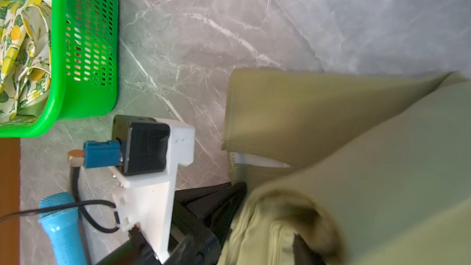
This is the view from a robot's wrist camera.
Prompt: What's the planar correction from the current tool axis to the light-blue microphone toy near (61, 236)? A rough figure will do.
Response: left: 30 cm / down: 18 cm

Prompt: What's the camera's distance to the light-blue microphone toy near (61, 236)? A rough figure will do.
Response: 30 cm

